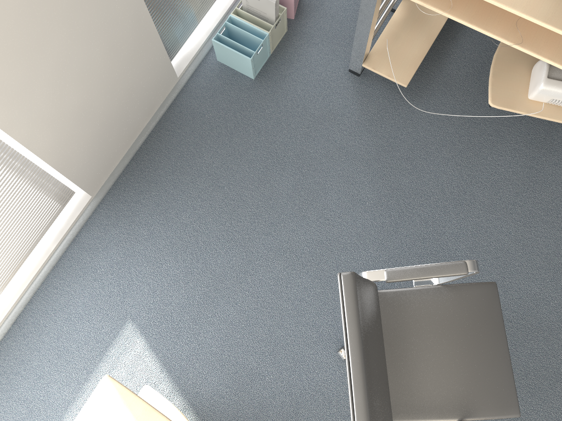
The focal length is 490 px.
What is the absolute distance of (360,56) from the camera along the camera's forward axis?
254cm

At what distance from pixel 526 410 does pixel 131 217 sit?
2115 mm

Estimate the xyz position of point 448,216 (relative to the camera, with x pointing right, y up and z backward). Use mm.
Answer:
(855, -29, -2482)

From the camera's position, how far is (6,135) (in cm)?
187

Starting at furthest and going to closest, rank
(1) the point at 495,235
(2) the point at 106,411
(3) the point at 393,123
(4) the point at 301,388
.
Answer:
(3) the point at 393,123 → (1) the point at 495,235 → (4) the point at 301,388 → (2) the point at 106,411

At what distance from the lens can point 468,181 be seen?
99.6 inches

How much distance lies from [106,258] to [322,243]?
1103 mm

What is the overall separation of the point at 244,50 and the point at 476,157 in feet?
4.44

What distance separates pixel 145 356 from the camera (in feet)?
7.68

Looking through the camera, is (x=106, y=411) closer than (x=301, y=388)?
Yes

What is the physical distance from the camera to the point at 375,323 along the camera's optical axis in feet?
5.03

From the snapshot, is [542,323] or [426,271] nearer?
[426,271]

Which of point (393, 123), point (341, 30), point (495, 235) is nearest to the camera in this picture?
point (495, 235)

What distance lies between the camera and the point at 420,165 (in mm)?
2561

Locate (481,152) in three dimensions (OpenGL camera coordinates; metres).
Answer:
(1.06, 0.31, -2.57)

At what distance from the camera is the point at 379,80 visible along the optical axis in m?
2.71

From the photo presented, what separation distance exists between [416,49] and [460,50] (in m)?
0.32

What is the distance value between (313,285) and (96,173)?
4.01ft

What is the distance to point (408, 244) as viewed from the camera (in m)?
2.45

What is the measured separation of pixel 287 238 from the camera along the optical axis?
2478mm

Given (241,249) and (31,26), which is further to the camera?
(241,249)

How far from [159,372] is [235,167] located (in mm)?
1093

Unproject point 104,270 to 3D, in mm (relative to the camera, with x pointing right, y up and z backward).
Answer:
(-897, -304, -2465)
